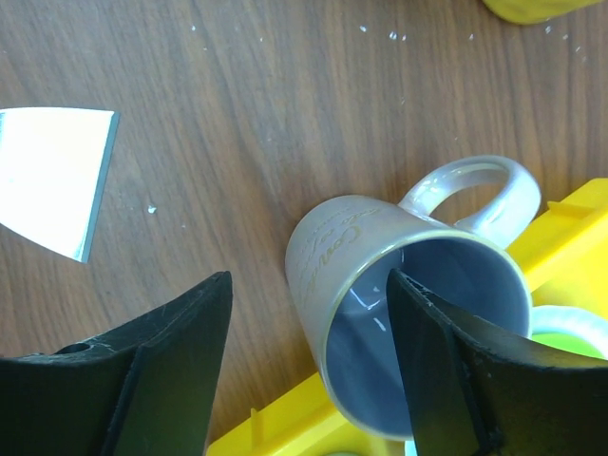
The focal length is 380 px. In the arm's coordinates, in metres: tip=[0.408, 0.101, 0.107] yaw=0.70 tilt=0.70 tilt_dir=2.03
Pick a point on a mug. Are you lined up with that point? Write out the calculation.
Mug: pixel (345, 247)
Spot straight below the gripper: (308, 278)
Gap right in the image ≈ 0.015 m
Gap up in the image ≈ 0.013 m
Image right, in the arm's axes = (cos(yaw), sin(yaw)) = (cos(0.70), sin(0.70)) = (0.765, 0.644)
Image up, in the arm's axes = (-sin(yaw), cos(yaw)) = (-0.644, 0.765)
Move = gap right × image right + gap up × image up = 0.015 × (0.765, 0.644) + 0.013 × (-0.644, 0.765) = (0.003, 0.020) m
New position = tip + move = (0.408, 0.101) + (0.003, 0.020) = (0.411, 0.121) m
Distance to move = √(0.003² + 0.020²) = 0.02022 m
Lined up (within 0.02 m)? 0.02022 ≥ 0.02, so no
